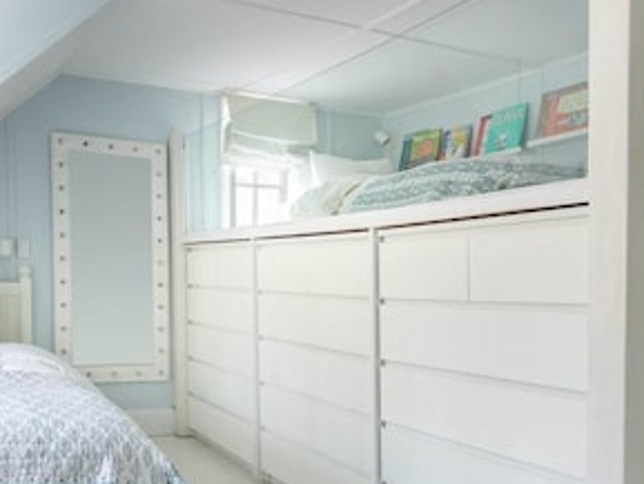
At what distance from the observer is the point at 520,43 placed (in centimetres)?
226

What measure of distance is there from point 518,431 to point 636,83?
89cm

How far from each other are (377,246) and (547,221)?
2.19ft

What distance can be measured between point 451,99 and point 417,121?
0.16m

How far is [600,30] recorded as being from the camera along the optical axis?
1643 millimetres

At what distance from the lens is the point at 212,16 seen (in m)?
2.89

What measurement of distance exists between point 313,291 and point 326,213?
34 cm

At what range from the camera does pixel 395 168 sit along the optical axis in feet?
8.62

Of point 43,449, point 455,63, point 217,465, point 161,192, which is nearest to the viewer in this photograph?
point 43,449

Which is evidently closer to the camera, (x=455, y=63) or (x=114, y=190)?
(x=455, y=63)

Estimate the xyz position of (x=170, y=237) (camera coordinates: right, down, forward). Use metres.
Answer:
(-0.94, -0.02, 3.80)

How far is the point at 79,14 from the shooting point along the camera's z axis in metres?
2.47

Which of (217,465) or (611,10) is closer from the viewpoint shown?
(611,10)

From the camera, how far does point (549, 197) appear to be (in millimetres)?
1759

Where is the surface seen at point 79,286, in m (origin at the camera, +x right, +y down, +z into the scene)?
(-1.41, 0.26, 3.47)

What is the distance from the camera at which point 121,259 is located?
3.63m

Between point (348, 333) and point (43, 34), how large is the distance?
5.35 ft

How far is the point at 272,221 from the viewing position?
117 inches

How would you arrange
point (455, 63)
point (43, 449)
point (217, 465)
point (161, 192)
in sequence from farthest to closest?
point (161, 192) > point (217, 465) > point (455, 63) > point (43, 449)

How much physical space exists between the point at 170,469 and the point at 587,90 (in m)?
1.40

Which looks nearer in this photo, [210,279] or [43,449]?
[43,449]

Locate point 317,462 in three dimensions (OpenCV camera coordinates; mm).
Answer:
(-27, 917, 2582)

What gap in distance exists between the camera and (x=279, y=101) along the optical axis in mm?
3500
